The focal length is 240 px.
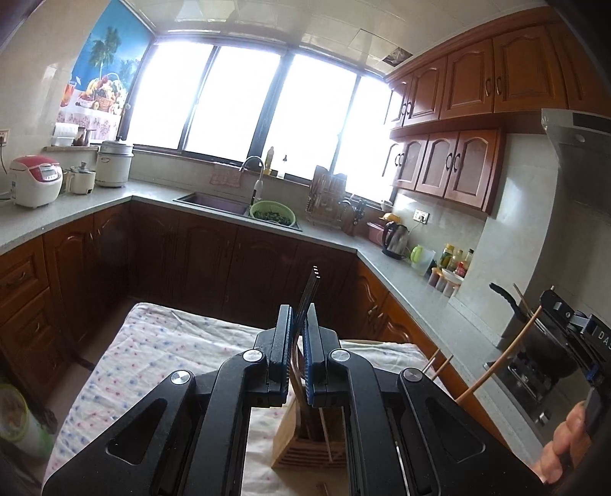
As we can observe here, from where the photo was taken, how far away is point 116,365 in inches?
11.40

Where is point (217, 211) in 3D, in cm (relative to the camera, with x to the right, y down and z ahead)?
(-44.4, -22.9, 130.9)

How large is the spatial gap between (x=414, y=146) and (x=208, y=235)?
4.871 feet

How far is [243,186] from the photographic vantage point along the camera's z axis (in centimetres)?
171.8

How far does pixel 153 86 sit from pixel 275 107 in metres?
1.207

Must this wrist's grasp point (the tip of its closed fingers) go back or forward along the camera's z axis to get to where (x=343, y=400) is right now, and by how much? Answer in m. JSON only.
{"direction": "back", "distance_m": 0.068}

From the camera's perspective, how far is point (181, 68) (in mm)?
1476

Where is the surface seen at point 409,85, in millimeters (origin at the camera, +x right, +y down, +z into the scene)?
(857, -1220, 1269)

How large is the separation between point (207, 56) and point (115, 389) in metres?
2.369

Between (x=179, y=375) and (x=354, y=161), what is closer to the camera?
(x=179, y=375)

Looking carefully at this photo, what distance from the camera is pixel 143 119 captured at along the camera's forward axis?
5.242 ft

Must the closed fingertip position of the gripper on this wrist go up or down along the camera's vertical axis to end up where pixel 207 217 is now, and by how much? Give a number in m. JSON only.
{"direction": "up", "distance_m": 0.219}

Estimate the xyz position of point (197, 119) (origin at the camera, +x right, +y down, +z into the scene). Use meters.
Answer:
(-0.836, -1.137, 1.697)

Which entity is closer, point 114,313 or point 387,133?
point 114,313

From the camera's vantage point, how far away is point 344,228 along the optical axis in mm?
1734

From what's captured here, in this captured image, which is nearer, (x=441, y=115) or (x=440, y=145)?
(x=441, y=115)

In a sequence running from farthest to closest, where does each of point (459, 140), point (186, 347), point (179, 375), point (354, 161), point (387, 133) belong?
point (354, 161), point (387, 133), point (459, 140), point (186, 347), point (179, 375)

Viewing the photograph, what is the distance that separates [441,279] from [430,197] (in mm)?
594

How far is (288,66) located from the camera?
62.89 inches

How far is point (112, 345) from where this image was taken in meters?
0.326

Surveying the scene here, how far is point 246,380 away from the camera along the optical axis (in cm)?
6.6

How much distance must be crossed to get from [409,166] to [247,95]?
1.437 m

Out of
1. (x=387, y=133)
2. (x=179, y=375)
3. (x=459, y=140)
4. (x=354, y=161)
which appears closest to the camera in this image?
(x=179, y=375)

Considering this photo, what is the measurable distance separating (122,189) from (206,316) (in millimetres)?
1016

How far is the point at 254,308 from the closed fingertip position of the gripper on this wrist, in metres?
1.387

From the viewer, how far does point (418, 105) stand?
3.846 feet

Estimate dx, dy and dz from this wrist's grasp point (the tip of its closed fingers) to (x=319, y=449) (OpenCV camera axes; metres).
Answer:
(0.030, 0.193, 0.067)
